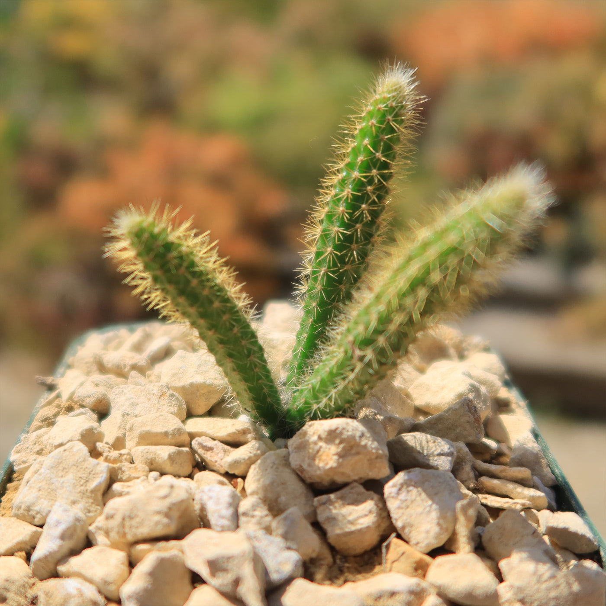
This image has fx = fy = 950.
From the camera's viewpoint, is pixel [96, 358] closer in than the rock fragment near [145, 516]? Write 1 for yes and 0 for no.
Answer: 0
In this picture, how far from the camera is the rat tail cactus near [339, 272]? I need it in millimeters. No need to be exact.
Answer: About 143 millimetres.
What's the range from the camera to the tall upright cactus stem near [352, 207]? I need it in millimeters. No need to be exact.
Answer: About 138 millimetres.
